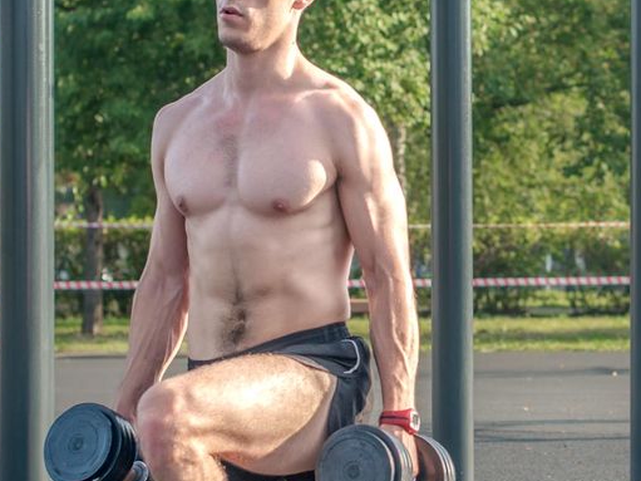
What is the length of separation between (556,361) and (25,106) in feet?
48.6

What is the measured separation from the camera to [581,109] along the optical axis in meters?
37.1

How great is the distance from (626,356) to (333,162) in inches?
648

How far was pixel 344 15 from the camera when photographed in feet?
81.2

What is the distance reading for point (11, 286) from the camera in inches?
239

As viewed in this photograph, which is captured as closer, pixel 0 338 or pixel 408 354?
pixel 408 354

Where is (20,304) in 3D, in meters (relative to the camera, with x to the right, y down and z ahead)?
(-0.88, 0.19, 6.08)

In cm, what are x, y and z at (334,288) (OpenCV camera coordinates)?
(3, 12, 509)

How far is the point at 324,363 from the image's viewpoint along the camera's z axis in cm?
499

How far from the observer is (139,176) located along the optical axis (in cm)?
2803

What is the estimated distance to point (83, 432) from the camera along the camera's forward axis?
195 inches

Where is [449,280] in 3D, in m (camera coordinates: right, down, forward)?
(0.49, 0.15, 7.92)

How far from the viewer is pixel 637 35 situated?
9018 mm

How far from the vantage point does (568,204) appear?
1629 inches

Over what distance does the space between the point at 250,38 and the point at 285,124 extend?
0.77ft

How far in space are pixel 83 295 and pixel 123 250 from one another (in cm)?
174

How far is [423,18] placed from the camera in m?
26.5

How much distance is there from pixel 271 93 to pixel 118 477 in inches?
40.0

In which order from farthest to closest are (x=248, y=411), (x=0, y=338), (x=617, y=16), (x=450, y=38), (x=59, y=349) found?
(x=617, y=16) → (x=59, y=349) → (x=450, y=38) → (x=0, y=338) → (x=248, y=411)

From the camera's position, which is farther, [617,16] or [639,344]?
[617,16]

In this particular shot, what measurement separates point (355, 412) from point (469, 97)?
3090 mm

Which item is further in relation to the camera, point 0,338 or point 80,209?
point 80,209

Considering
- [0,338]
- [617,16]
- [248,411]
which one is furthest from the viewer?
[617,16]
